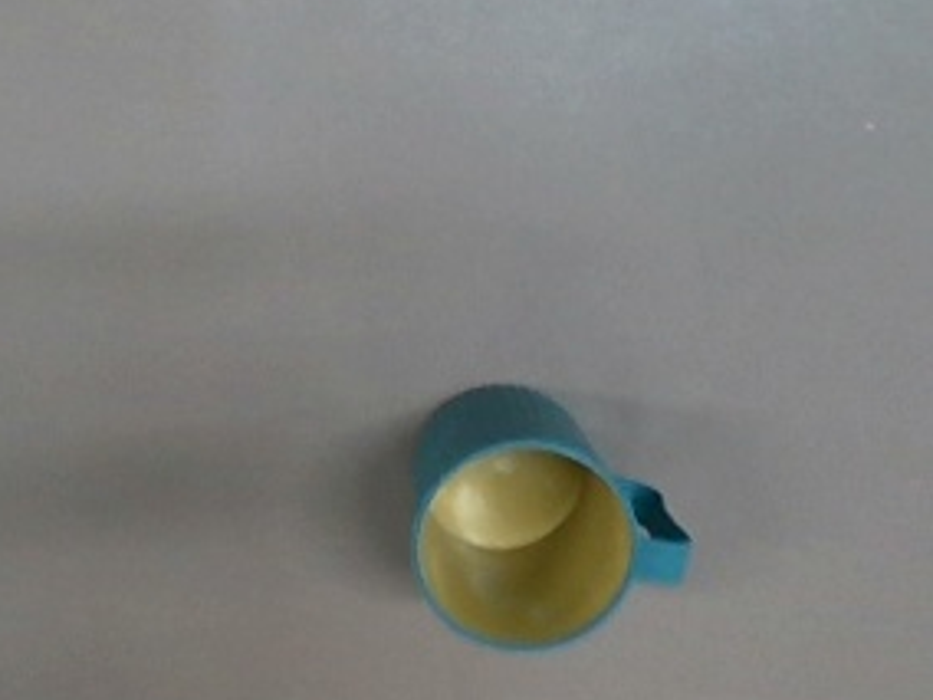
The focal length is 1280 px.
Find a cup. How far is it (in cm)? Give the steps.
Pixel: (530, 540)
Endpoints: (462, 396), (589, 627)
Span in pixels = sqrt((589 - 462)^2 + (627 - 396)^2) = 264 px
True span: about 11.0 cm
Distance from the camera = focal length * true span / span in pixels = 1280 * 11.0 / 264 = 53.3 cm
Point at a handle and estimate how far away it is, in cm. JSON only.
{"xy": [661, 540], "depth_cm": 47.9}
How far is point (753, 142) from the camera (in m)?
0.515
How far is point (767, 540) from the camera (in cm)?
55.7
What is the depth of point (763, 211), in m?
0.522
